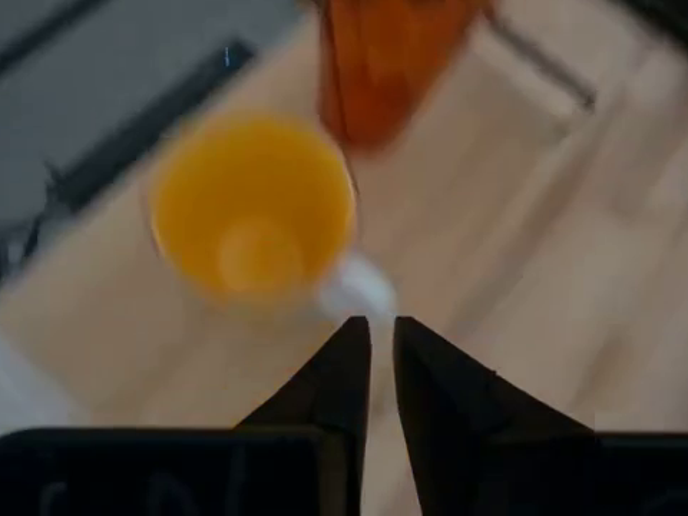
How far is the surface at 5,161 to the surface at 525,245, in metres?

1.363 m

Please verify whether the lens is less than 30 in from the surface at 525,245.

yes

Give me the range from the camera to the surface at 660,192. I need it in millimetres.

Close to 521 mm.

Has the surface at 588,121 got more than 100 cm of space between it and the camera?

no

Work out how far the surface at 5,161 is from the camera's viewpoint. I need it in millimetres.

Around 1244 mm.

